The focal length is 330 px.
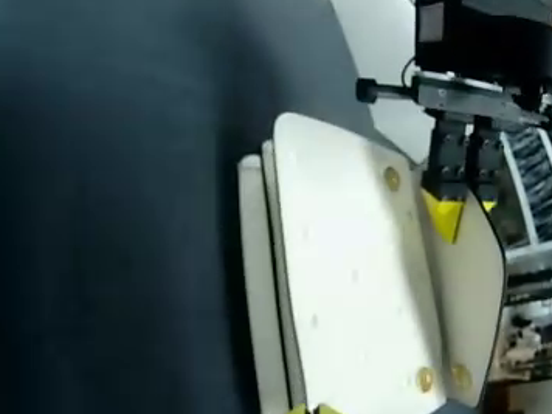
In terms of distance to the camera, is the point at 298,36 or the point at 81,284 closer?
the point at 81,284

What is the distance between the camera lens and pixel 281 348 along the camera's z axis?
163mm

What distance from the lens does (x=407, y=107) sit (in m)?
0.459

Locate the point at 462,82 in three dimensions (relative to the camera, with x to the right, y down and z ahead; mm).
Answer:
(98, -74, 152)

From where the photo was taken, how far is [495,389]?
10.529 ft

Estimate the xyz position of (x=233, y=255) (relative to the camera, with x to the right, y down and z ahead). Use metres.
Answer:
(-0.027, 0.030, 0.208)

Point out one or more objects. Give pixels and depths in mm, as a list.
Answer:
- bag [348, 272]: 181 mm

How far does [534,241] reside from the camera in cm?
182.7

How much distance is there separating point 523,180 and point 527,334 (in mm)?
2722

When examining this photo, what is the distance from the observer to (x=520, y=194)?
2.011 meters

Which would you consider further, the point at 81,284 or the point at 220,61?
the point at 220,61

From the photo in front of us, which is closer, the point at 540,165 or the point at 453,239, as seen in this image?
the point at 453,239

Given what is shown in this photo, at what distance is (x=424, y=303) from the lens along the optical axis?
21.1 cm

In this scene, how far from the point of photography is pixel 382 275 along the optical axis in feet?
0.643

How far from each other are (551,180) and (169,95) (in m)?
2.652

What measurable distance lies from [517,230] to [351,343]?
2548mm

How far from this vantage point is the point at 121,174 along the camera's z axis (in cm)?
16.9

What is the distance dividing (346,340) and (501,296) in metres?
0.096
